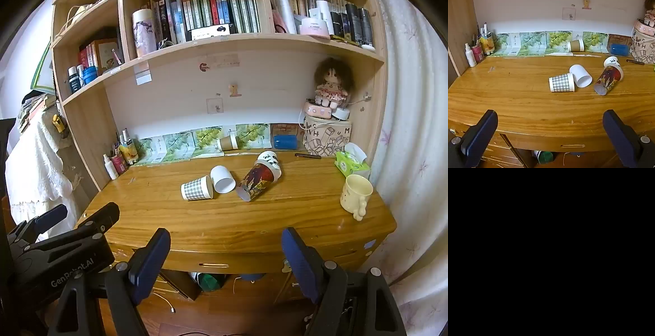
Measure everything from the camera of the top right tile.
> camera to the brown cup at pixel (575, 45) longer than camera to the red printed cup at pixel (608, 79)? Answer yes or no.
Yes.
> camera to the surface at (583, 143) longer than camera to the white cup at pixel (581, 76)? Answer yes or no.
No.
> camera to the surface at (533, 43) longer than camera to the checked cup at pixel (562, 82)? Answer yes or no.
Yes.
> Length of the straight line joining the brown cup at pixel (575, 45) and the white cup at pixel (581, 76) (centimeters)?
That's roughly 27.1 cm.
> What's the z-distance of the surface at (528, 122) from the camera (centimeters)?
I'd say 41.7 cm.
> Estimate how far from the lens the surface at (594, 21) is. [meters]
Maybe 0.667 m.
